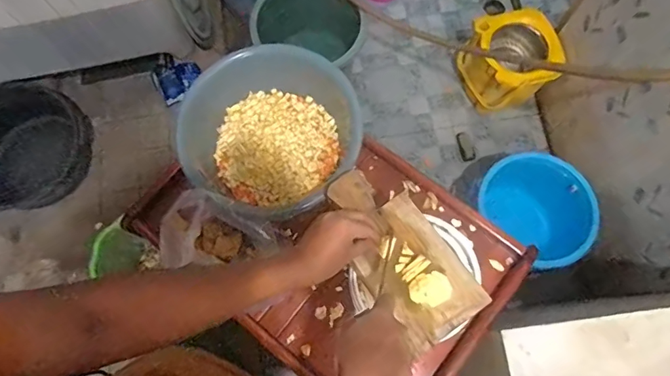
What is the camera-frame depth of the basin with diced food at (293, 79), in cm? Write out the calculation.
Edges: (176, 131), (363, 131)
Real size parallel to the image plane ≈ 33.7 cm
Size in the image = 363 - 176 = 187 px
Focal length ≈ 440 px
Depth = focal length · real size / size in the image = 440 · 33.7 / 187 = 79.3 cm
